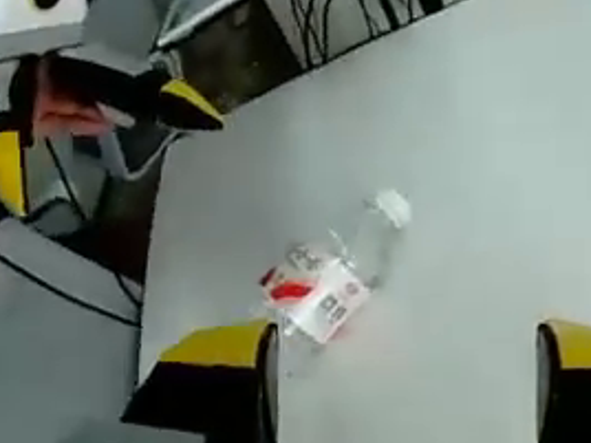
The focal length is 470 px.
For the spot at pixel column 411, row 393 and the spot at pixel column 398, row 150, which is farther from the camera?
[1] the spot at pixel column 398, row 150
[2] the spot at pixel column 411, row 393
1
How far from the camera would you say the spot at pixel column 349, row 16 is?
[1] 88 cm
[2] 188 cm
2
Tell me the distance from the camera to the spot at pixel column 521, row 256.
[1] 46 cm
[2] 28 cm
2
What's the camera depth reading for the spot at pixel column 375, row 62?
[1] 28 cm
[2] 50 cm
2
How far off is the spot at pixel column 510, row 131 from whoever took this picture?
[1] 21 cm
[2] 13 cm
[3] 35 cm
3
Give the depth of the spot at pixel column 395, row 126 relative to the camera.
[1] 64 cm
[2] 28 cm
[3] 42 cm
3
